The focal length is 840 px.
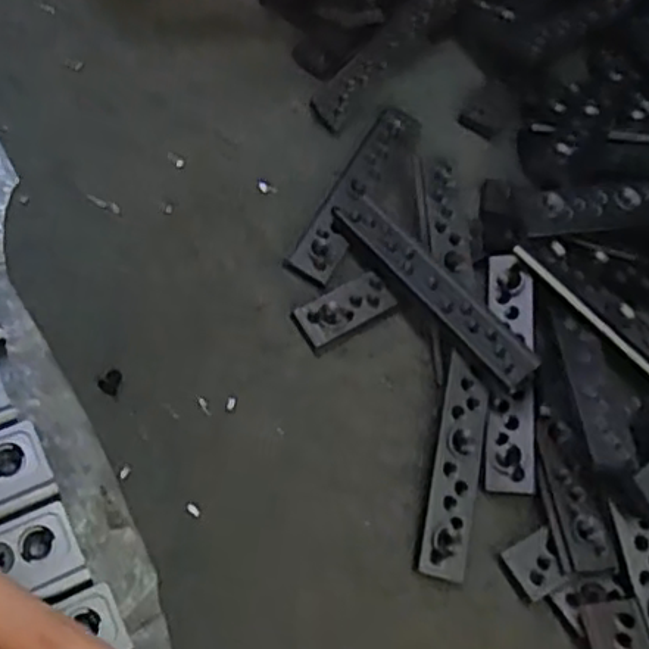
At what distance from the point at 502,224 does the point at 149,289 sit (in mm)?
141

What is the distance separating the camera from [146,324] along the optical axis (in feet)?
0.984

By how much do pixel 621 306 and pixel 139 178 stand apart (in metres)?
0.188

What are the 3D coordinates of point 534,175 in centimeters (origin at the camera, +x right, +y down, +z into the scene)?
(8.1, -6.0, 34.2)

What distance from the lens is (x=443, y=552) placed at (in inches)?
11.62

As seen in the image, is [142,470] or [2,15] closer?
[142,470]

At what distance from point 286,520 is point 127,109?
17.1 centimetres

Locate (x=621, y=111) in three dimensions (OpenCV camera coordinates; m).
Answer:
(0.125, -0.093, 0.376)

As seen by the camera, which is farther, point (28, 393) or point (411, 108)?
point (411, 108)

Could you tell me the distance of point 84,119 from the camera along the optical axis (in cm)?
32.4

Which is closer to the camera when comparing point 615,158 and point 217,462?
point 217,462

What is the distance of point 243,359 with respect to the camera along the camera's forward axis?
304 millimetres

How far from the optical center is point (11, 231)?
0.994ft

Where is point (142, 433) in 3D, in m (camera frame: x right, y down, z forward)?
(-0.063, 0.037, 0.287)

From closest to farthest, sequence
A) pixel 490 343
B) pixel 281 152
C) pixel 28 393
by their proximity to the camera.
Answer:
pixel 28 393 < pixel 490 343 < pixel 281 152

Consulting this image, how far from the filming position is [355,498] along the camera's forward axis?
29.9cm

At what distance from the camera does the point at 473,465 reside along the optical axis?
305mm

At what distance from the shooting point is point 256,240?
32.5 cm

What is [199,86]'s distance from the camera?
344 mm

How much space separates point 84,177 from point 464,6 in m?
0.190

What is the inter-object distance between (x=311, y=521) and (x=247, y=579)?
28 mm

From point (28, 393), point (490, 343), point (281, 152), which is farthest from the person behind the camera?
point (281, 152)

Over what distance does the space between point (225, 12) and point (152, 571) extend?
235 millimetres
